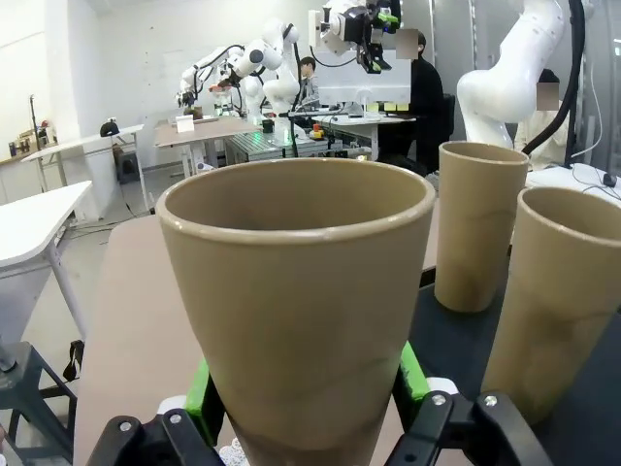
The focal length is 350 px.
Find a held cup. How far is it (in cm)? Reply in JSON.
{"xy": [296, 292], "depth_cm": 6.6}
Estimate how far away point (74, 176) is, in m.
2.868
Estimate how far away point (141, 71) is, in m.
4.119
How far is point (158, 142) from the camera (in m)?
1.720
